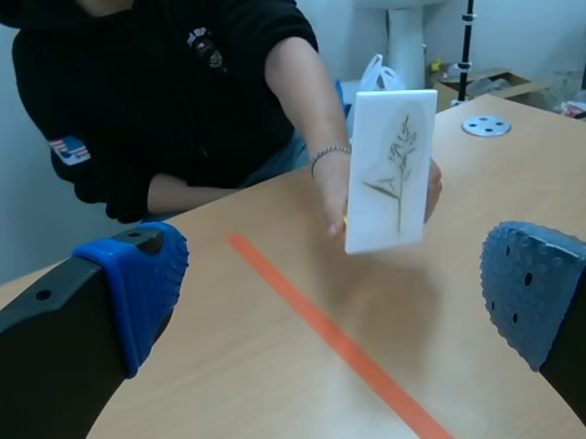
**Question:** The card seen at (388, 168) — depth in inches?
**Answer:** I'd say 16.1 inches.

**Question:** What's the z-distance of the surface at (505, 370) from the camera in inches?
**Answer:** It's roughly 16.2 inches from the lens.

**Question:** What distance separates the surface at (322, 176) from the camera in inches?
**Answer:** 20.7 inches.

**Question:** Is the surface at (549, 223) in excess of 10 inches from the lens? Reply YES or NO.
**Answer:** YES.

**Question:** Give the depth of the surface at (357, 184) relative to the camera. I need it in inches.
**Answer:** Around 16.0 inches.

**Question:** Report the point-to-point distance between the card seen at (388, 168) and the surface at (357, 184). I need it in inches.
**Answer:** I'd say 1.2 inches.

**Question:** How far does the surface at (279, 121) lie from the point of view of this shot in inches?
**Answer:** The depth is 36.1 inches.

